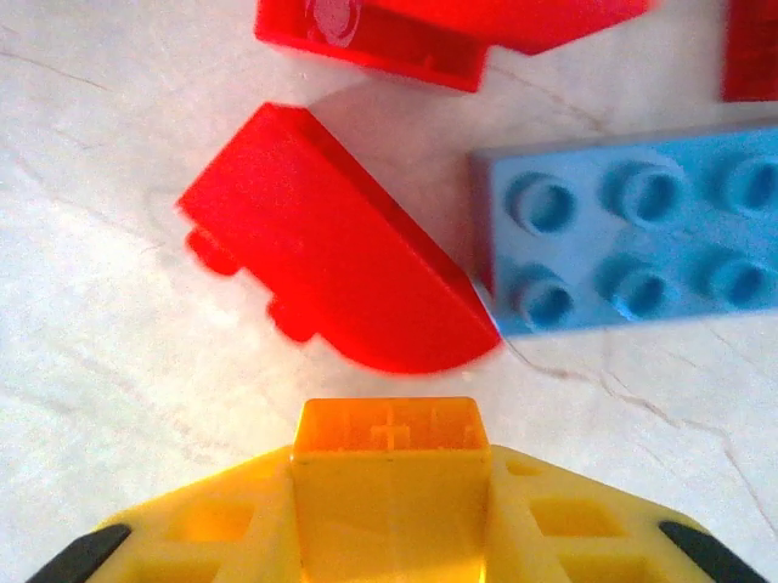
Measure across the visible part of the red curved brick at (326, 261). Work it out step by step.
Physical span ≈ 4.3 cm
Endpoints: (221, 151), (433, 372)
Apparent span = sqrt((433 - 221)^2 + (372 - 151)^2) = 306 px
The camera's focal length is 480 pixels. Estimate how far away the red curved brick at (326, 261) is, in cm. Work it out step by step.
Depth = focal length * physical span / apparent span = 480 * 4.3 / 306 = 6.7 cm
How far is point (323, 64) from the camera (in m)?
0.09
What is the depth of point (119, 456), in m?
0.12
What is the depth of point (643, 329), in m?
0.11
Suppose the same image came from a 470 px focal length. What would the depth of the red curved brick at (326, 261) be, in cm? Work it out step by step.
Depth = focal length * physical span / apparent span = 470 * 4.3 / 306 = 6.6 cm
